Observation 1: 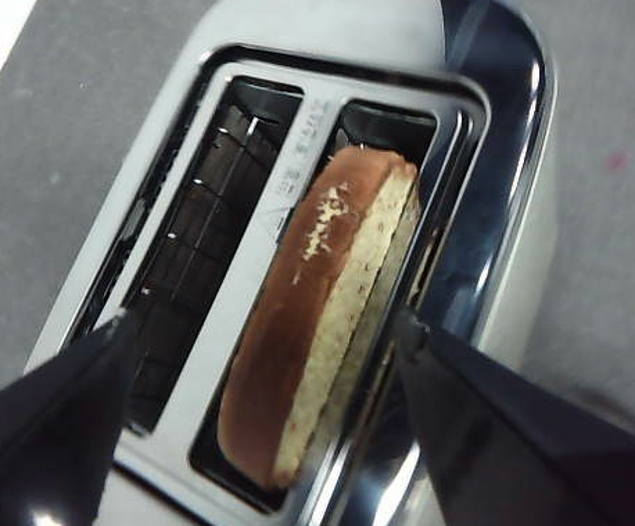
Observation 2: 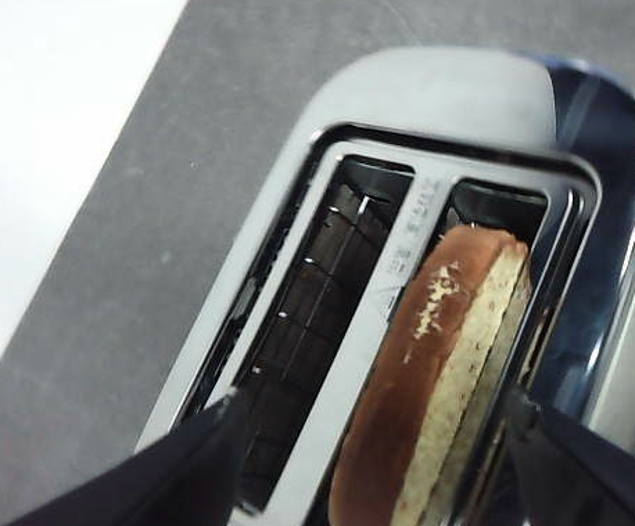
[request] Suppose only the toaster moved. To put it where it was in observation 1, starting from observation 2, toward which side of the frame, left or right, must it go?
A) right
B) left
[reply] B
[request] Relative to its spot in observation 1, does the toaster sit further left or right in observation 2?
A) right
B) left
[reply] A
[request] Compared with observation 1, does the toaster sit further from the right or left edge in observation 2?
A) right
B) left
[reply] B
